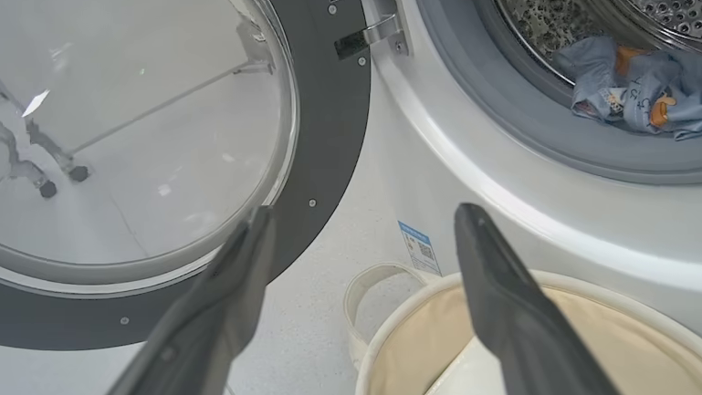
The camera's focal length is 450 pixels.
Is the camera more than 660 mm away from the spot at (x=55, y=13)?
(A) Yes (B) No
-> B
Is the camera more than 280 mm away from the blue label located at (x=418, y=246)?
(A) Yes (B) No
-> A
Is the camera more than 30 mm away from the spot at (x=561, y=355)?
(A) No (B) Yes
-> B
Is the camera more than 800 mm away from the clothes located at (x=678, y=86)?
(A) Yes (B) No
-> B
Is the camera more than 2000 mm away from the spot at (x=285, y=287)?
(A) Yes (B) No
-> B
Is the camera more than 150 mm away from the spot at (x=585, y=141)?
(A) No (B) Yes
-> B
